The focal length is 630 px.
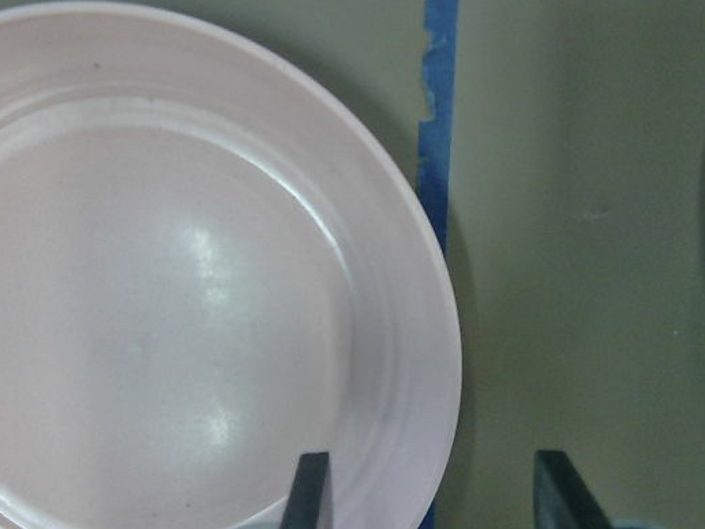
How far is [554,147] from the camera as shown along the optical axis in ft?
0.62

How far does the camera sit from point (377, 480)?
0.670ft

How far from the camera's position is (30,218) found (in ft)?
0.67

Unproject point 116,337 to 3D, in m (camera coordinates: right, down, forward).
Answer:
(-0.076, 0.024, 0.209)

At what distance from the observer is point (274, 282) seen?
0.663 feet

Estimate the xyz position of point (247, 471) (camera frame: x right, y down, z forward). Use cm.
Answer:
(-3.5, 6.9, 21.5)

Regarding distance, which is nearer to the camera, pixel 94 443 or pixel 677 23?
pixel 677 23

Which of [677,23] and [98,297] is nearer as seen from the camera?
[677,23]

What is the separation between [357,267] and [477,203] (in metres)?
0.04

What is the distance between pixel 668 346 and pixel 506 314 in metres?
0.05

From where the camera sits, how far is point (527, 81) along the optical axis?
18.7 cm

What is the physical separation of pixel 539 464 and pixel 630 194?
0.09 meters

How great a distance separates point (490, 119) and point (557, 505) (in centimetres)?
11.1

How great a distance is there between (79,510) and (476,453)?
137 mm

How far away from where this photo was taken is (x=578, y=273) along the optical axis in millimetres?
196

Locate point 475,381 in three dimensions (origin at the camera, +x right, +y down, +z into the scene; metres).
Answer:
(0.040, 0.038, 0.205)

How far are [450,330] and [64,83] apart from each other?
137mm

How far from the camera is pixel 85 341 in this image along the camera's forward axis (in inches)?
8.26

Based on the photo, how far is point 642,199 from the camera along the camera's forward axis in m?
0.19

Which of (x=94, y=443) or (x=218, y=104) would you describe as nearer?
(x=218, y=104)

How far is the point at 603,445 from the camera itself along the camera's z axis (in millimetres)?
206
